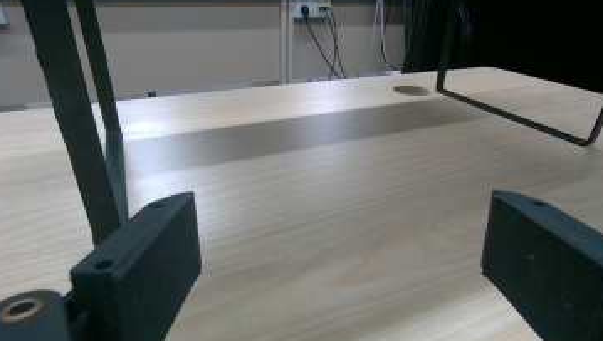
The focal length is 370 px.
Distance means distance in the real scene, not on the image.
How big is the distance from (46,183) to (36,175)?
0.050 ft

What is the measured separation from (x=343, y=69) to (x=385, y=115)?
139.4 cm

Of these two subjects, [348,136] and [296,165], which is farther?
[348,136]

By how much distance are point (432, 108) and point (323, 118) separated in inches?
4.40

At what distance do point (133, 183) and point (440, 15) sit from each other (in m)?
1.555

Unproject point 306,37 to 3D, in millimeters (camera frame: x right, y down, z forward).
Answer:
(21, -539, 1507)

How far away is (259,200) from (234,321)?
0.256 feet

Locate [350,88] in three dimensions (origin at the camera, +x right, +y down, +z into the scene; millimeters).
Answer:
(53, -89, 400)

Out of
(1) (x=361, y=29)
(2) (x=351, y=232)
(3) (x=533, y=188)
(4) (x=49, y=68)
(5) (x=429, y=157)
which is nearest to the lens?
(4) (x=49, y=68)

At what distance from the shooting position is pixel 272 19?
1.412 metres

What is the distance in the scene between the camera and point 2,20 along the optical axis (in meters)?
1.118

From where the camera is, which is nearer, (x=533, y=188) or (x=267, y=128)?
(x=533, y=188)

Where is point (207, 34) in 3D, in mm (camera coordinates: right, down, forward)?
(-338, -489, 1340)

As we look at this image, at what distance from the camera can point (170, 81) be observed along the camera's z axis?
1.360 m

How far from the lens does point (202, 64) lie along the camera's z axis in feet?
4.519

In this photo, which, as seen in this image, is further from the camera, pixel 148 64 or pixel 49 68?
pixel 148 64

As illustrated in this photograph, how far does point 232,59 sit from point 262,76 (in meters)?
0.139

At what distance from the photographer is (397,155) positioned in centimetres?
24.7

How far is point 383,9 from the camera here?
64.02 inches

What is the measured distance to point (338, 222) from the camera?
17.6cm

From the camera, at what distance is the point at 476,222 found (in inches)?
7.05

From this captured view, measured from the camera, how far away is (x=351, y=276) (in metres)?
0.144

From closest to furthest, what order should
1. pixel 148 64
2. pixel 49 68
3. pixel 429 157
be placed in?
pixel 49 68, pixel 429 157, pixel 148 64
